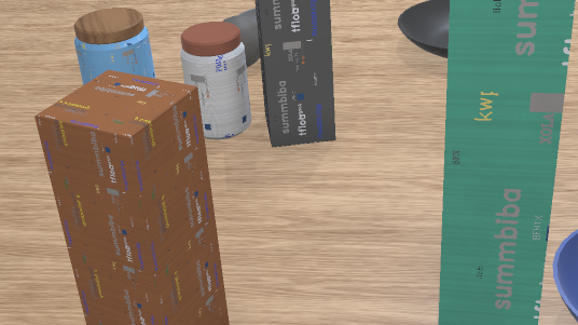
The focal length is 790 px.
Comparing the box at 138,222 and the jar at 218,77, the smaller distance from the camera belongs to the box.
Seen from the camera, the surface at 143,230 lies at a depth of 0.48 m.
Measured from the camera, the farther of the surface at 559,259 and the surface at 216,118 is the surface at 216,118.
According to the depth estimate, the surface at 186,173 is 0.51 m from the camera.
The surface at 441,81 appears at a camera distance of 0.94 m.
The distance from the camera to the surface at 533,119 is 0.41 m.
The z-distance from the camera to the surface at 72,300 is 0.65 m.
